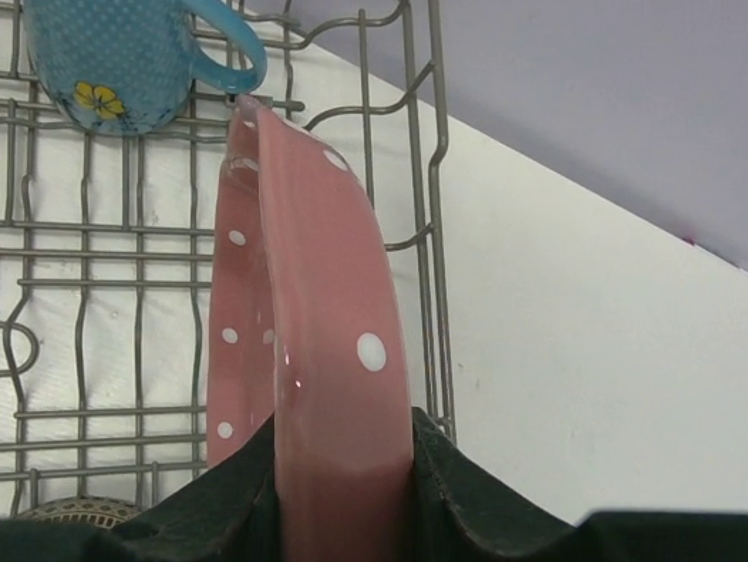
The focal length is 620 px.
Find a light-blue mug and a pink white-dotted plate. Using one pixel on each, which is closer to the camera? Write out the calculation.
Light-blue mug: at (125, 59), depth ~ 28.5 cm
Pink white-dotted plate: at (322, 335), depth ~ 10.0 cm
Depths: 10.0 < 28.5
Answer: pink white-dotted plate
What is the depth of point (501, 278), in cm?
42.7
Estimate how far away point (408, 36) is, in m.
0.369
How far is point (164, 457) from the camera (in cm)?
33.4
